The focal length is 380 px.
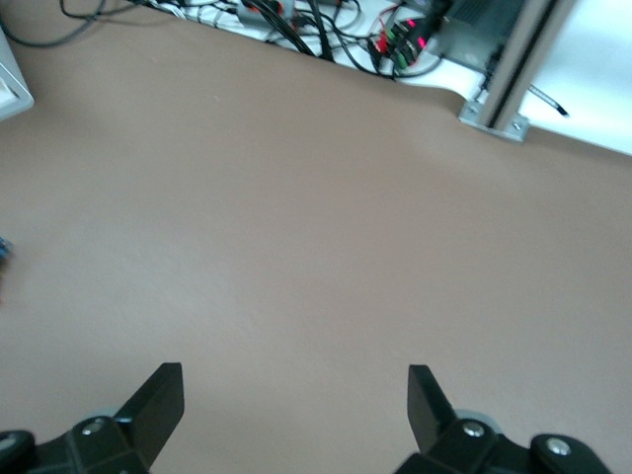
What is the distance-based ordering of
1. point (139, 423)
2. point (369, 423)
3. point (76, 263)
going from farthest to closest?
point (76, 263)
point (369, 423)
point (139, 423)

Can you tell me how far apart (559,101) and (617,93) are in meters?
0.08

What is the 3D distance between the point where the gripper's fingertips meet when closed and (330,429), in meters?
0.22

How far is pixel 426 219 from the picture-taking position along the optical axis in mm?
440

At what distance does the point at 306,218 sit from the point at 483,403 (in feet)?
0.86

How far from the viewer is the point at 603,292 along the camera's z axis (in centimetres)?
39.4

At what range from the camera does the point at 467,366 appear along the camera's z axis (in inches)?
14.57

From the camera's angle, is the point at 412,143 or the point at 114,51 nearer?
the point at 412,143

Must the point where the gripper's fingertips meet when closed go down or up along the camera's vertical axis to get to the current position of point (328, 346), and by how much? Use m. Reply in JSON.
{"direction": "down", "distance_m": 0.043}

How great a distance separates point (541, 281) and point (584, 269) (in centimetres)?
5.0

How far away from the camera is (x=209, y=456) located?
348 mm

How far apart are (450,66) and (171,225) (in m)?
0.44

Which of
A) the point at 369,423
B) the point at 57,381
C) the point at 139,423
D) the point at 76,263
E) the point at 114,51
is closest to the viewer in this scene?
the point at 139,423

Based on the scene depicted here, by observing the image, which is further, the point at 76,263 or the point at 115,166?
the point at 115,166

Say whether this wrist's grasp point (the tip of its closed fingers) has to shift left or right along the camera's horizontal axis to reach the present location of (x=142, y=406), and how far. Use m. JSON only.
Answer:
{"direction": "left", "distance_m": 0.045}

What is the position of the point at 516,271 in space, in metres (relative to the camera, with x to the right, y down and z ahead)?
(0.212, 0.032, 0.409)

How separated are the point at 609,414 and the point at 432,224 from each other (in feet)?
0.79

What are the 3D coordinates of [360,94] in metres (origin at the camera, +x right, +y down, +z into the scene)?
(0.058, -0.203, 0.528)

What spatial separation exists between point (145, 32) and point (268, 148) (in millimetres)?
325

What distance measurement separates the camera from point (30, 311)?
418mm

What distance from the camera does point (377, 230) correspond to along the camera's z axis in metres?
0.44

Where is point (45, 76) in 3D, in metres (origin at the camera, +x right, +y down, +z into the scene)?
(-0.417, -0.251, 0.579)

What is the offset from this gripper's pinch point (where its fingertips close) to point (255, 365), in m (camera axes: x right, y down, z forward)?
(-0.053, 0.062, 0.217)

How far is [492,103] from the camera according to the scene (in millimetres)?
450

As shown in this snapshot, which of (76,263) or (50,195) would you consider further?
(50,195)

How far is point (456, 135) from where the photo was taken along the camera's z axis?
0.49 meters

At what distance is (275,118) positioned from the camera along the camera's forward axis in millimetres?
517
